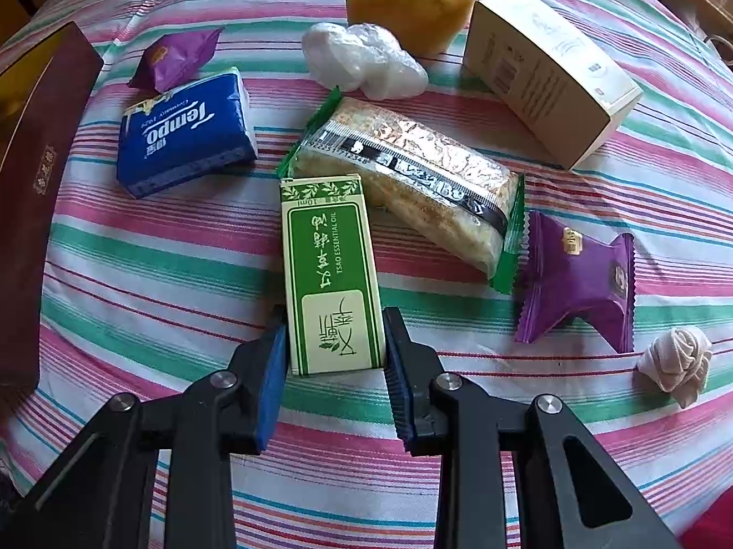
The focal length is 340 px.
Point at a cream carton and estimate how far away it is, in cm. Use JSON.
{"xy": [547, 76], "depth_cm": 13.6}
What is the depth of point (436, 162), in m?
0.137
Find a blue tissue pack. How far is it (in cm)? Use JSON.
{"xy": [186, 137], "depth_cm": 14.8}
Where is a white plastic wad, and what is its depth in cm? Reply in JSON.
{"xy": [364, 60], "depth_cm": 14.6}
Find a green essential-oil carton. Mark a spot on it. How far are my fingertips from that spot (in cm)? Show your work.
Where the fingertips would meet: at (336, 318), depth ≈ 12.9 cm
Green essential-oil carton: at (331, 270), depth ≈ 11.1 cm
Forward = object depth − fingertip depth = 11.1 − 12.9 = -1.8 cm
Right of the fingertips ≈ -0.2 cm
Down from the fingertips ≈ -2.1 cm
Straight-line distance = √(forward² + right² + down²) = √((-1.8)² + (-0.2)² + (-2.1)²) = 2.8 cm
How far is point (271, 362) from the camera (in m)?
0.086
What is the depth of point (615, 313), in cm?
9.8
